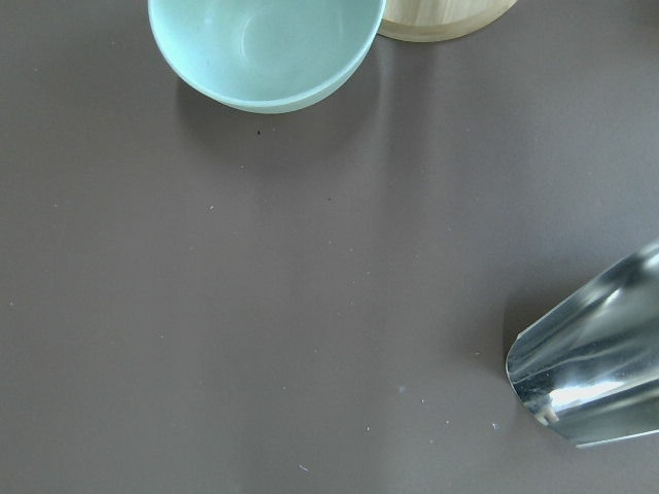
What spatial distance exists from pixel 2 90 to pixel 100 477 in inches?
10.86

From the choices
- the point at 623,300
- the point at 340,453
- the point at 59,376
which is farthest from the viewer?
the point at 59,376

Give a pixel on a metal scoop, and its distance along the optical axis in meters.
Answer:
(593, 371), 0.268 meters

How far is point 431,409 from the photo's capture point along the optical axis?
290 mm

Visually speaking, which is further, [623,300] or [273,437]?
[273,437]

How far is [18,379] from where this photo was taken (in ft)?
1.046

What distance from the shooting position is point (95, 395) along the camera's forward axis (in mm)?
312

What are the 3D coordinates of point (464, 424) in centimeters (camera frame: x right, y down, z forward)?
(8.1, 10.8, 28.7)

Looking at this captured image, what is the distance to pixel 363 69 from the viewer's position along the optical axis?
0.311 m

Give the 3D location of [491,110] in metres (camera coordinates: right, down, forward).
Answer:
(0.101, -0.085, 0.300)

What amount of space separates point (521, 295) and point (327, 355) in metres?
0.124

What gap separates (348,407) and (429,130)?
18.2 cm

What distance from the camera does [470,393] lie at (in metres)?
0.288

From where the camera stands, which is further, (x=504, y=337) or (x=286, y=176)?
(x=286, y=176)

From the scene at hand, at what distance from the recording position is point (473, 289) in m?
0.293

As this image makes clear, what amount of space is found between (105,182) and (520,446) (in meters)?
0.314

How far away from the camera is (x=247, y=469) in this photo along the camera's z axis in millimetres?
299

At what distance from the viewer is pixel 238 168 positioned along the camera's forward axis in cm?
31.5
